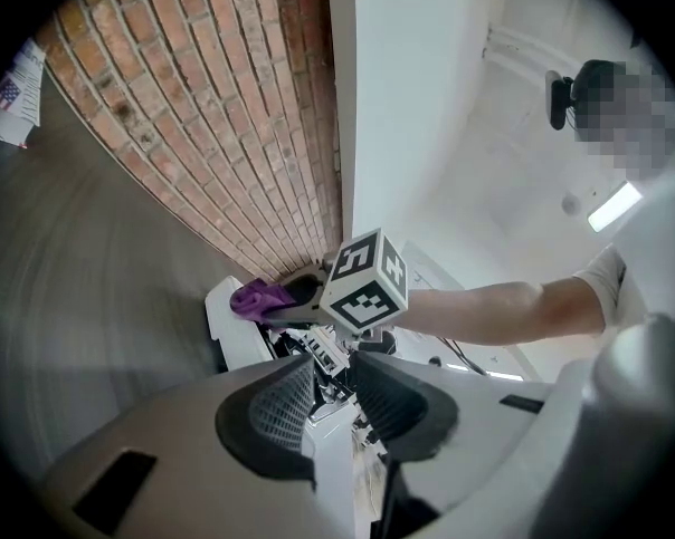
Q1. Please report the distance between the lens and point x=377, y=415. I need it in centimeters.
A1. 8.2 cm

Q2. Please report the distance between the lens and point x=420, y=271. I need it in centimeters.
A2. 352.7 cm

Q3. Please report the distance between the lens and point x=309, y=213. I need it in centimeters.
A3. 90.7 cm

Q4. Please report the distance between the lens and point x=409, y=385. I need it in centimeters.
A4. 6.5 cm

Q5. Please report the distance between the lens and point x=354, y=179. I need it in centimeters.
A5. 74.3 cm

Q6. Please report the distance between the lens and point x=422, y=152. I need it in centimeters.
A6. 101.8 cm

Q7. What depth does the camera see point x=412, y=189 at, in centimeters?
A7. 139.6 cm

